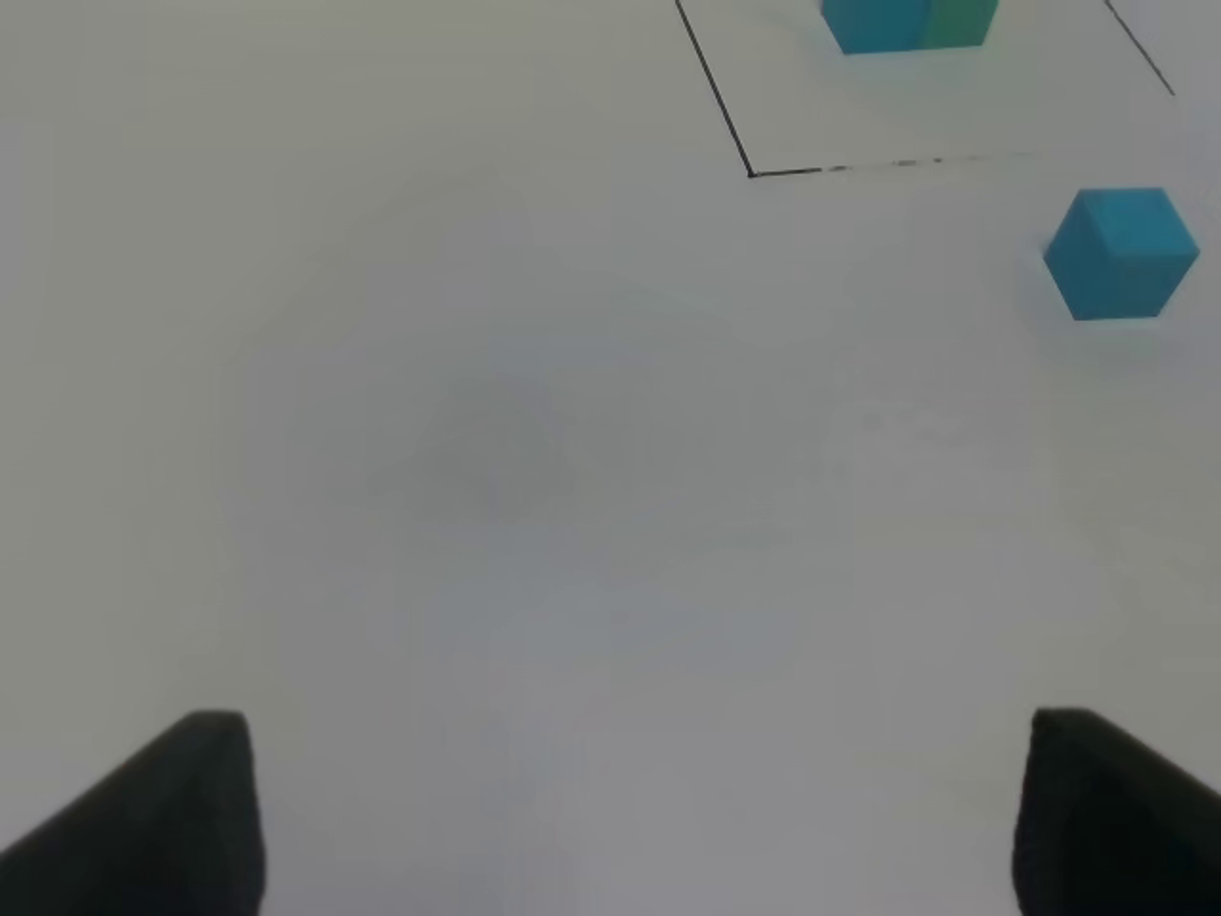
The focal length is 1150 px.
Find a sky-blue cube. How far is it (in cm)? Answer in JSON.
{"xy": [1120, 256], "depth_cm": 47.8}
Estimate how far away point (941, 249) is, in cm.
52.5
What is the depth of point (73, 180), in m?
0.500
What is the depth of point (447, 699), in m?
0.368
